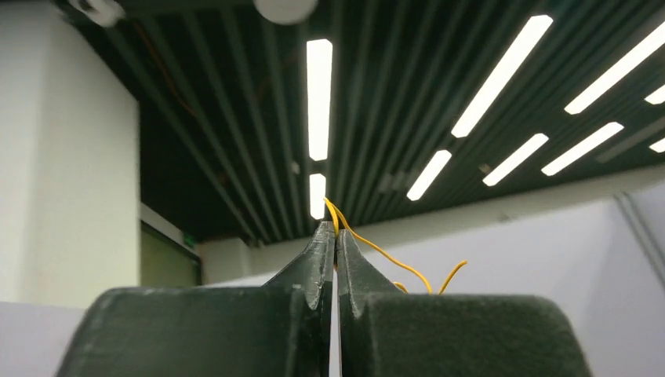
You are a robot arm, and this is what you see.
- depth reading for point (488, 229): 80 cm
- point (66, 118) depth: 108 cm
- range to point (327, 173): 287 cm
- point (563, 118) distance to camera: 276 cm
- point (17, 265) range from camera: 81 cm
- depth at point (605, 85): 240 cm
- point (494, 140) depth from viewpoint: 290 cm
